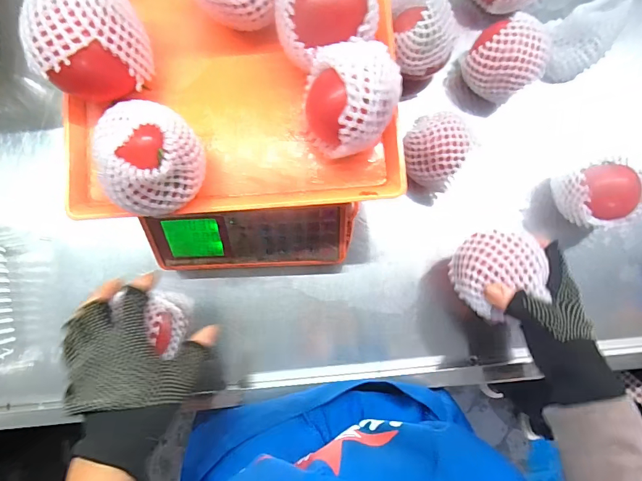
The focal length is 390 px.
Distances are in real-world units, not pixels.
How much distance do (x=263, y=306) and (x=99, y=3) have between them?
1.059 feet

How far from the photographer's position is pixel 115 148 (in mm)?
261

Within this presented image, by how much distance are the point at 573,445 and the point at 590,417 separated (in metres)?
0.032

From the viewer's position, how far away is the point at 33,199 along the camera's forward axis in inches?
18.79

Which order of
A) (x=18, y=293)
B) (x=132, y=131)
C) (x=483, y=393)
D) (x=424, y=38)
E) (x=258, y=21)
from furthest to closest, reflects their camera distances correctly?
(x=483, y=393), (x=18, y=293), (x=424, y=38), (x=258, y=21), (x=132, y=131)

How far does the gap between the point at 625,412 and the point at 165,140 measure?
1.352ft

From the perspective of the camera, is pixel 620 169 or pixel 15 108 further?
pixel 15 108

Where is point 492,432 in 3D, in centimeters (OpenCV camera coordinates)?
(54.3, 61.1, 124.0)

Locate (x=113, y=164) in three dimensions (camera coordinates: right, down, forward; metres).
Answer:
(-0.143, -0.052, 0.263)

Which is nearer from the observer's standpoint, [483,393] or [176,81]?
[176,81]

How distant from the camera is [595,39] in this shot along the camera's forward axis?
0.436 m

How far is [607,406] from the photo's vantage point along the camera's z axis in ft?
1.033

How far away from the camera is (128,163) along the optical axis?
0.266 meters

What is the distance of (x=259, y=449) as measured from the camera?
0.331 meters

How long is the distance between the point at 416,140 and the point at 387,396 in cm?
26.3

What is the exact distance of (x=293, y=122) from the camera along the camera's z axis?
35.1 centimetres

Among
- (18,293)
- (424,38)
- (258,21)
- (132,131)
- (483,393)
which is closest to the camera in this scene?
(132,131)

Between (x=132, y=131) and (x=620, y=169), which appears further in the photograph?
(x=620, y=169)

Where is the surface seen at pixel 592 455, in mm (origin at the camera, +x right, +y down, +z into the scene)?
(218, 173, 316)

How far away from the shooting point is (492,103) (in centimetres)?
47.2

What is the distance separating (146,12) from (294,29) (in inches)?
6.31

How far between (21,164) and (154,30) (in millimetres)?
266

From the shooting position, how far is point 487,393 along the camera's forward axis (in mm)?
1214
